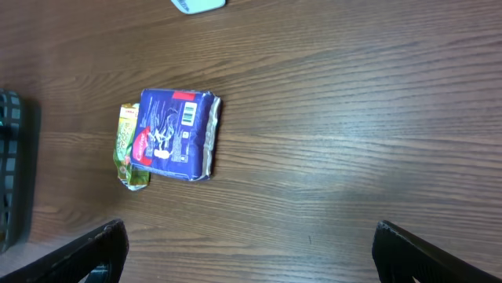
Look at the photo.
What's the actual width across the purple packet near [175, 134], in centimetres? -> about 12.4 cm
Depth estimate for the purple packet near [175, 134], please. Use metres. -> about 0.369 m
